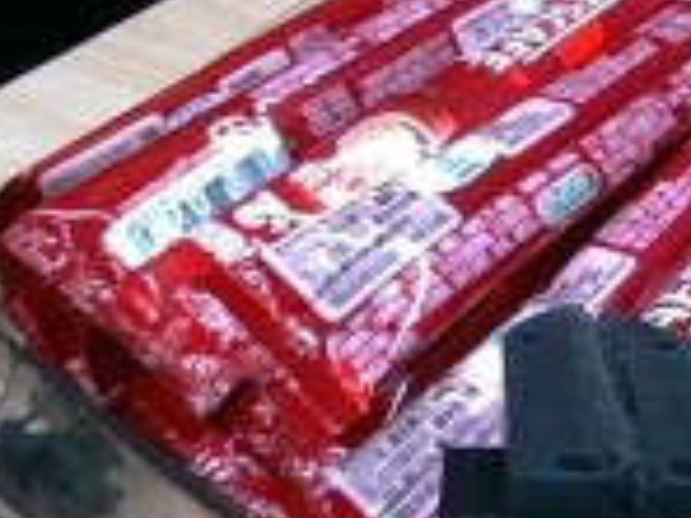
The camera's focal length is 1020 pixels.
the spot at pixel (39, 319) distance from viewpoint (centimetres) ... 17.5
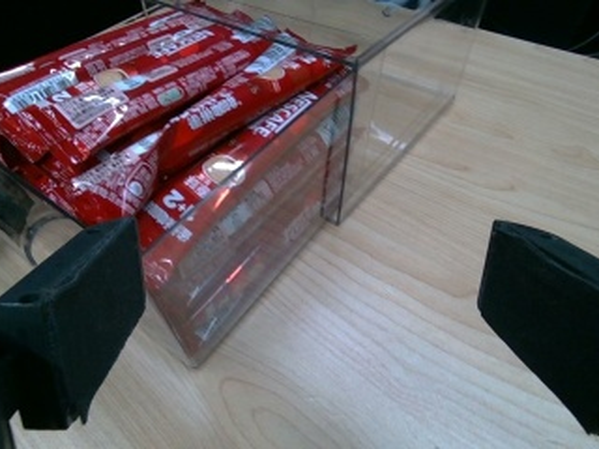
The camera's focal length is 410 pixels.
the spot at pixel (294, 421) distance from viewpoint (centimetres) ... 18.3
